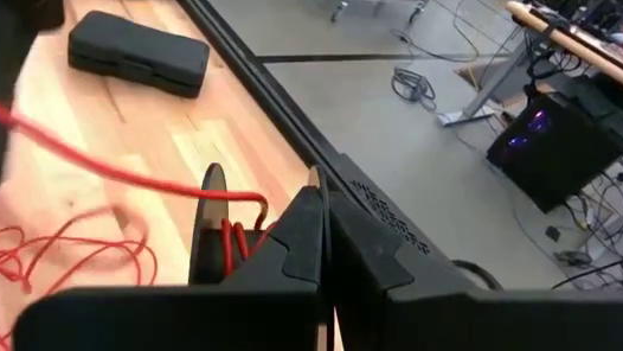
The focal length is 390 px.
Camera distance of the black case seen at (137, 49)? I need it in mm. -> 458 millimetres, roughly.
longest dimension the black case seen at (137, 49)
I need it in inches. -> I'd guess 6.2 inches.
